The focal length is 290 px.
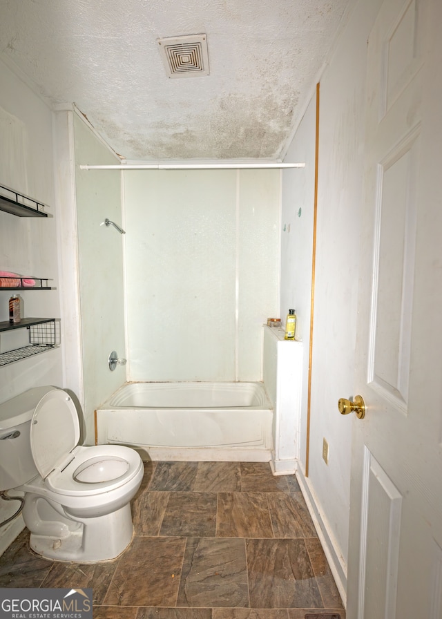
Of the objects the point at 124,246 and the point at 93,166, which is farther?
the point at 124,246

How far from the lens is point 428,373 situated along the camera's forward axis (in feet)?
1.83

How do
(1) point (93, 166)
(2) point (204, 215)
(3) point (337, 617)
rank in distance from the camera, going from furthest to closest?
(2) point (204, 215), (1) point (93, 166), (3) point (337, 617)

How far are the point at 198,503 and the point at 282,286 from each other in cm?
184

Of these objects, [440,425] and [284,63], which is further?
[284,63]

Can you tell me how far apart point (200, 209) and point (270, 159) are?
0.80 metres

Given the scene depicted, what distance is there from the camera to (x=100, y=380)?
7.66ft

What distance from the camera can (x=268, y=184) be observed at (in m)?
2.79

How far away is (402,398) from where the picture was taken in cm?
66

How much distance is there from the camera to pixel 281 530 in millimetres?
1629

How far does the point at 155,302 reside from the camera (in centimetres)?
289

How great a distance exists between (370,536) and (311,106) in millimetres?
2080

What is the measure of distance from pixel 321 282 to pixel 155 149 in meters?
1.94

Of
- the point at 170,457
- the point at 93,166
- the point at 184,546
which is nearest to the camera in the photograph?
the point at 184,546

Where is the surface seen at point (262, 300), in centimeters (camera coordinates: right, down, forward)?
(41, -8, 289)

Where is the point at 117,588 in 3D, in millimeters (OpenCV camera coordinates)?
(-464, 1254, 1322)

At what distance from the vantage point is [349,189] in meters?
1.23

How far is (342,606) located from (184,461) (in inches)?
52.0

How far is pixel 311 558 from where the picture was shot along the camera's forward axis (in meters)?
1.45

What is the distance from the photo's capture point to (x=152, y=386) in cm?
289

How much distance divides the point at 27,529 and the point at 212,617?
1162 mm

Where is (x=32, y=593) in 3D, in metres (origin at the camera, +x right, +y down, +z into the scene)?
(-0.82, 1.23, 1.28)

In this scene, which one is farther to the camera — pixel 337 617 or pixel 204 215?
pixel 204 215
